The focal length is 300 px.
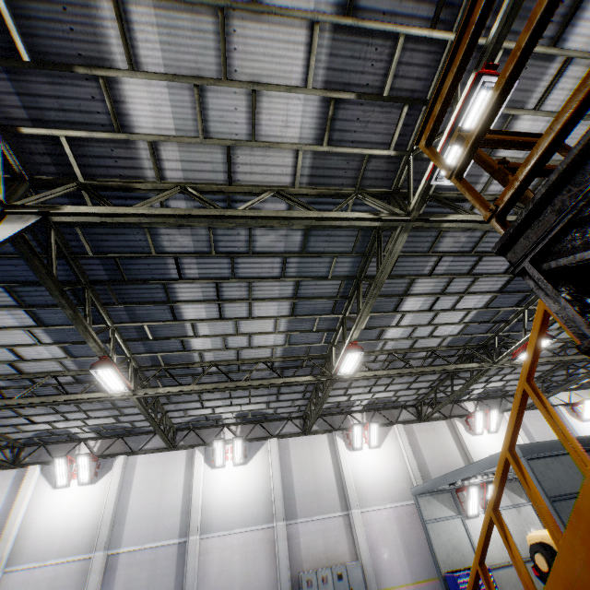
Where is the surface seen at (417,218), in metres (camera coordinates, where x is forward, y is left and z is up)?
(6.32, -2.62, 1.65)

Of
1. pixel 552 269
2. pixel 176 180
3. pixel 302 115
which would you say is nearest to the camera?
pixel 552 269

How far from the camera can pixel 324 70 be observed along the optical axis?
5027 millimetres

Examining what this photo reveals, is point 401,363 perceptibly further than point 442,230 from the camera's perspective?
Yes

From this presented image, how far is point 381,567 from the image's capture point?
14086mm

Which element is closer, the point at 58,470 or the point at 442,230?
the point at 442,230

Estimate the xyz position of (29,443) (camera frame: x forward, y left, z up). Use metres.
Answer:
(15.71, 14.16, -7.93)

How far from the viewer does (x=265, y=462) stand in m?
16.4

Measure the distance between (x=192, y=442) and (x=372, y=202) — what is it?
53.6 ft

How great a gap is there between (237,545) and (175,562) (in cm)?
276

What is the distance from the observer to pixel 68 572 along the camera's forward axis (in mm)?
12781

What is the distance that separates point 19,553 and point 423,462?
66.4 ft

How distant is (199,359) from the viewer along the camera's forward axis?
11438mm

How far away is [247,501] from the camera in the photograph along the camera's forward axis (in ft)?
49.7

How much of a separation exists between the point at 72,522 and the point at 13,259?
13.9 m

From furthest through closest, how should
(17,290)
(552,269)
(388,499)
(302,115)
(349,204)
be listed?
(388,499) → (17,290) → (349,204) → (302,115) → (552,269)

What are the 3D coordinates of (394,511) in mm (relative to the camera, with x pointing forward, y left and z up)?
(15617, -5246, -11444)

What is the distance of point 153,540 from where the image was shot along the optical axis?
13.8 m

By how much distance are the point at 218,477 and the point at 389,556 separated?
9275 mm

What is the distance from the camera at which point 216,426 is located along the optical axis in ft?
56.9

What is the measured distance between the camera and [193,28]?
14.5 feet

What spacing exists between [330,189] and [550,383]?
2310 centimetres

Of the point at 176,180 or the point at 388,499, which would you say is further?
the point at 388,499
